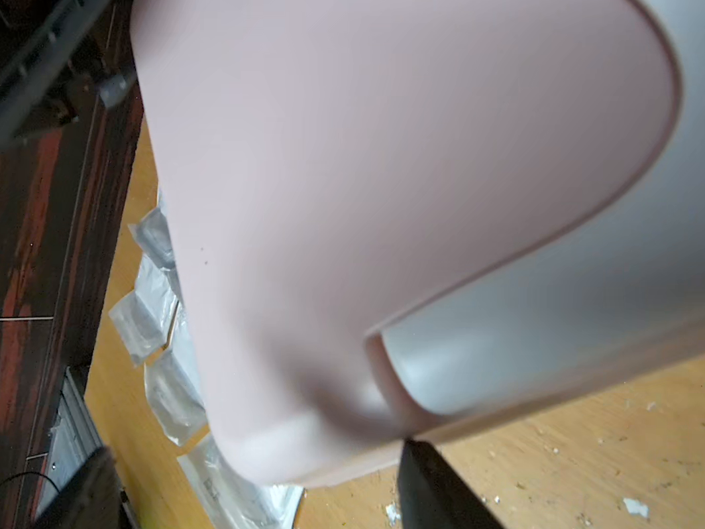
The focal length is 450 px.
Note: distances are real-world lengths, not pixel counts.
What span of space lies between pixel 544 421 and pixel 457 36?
192mm

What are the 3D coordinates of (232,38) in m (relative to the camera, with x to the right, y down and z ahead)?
(-0.037, -0.067, 0.129)

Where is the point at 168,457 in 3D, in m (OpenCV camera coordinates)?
(-0.185, 0.180, 0.434)

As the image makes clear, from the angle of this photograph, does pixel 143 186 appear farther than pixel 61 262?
No

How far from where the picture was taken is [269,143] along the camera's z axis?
0.357ft

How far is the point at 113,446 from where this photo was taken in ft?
1.687

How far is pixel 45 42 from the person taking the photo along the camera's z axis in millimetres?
129

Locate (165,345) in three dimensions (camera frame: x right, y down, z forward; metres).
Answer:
(-0.195, 0.079, 0.441)

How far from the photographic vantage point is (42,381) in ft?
2.012

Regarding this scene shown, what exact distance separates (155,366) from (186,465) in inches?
4.44

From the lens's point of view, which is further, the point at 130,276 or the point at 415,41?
the point at 130,276

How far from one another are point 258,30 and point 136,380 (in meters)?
0.468

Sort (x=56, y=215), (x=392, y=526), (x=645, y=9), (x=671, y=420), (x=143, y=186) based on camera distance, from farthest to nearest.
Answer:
(x=56, y=215) → (x=143, y=186) → (x=392, y=526) → (x=671, y=420) → (x=645, y=9)

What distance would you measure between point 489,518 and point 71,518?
0.070 meters

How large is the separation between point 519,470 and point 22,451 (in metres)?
0.730

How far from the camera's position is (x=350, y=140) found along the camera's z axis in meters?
0.090

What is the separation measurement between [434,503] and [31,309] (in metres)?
0.671

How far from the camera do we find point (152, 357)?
0.440 metres

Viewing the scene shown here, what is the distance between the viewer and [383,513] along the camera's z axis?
10.98 inches

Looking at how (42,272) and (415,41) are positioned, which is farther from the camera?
(42,272)

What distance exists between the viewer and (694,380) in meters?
0.199

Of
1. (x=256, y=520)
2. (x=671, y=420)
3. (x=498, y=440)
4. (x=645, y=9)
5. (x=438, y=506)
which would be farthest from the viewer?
(x=256, y=520)

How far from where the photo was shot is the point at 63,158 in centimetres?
52.6
